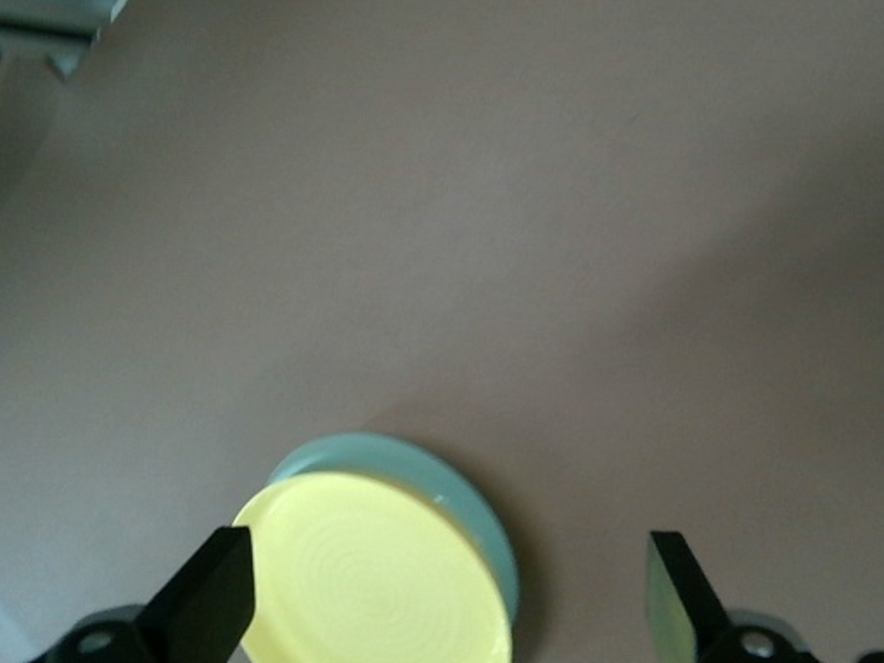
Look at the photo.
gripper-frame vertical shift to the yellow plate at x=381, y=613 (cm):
down: 15
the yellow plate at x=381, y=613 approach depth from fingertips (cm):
22
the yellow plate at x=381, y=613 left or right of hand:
left
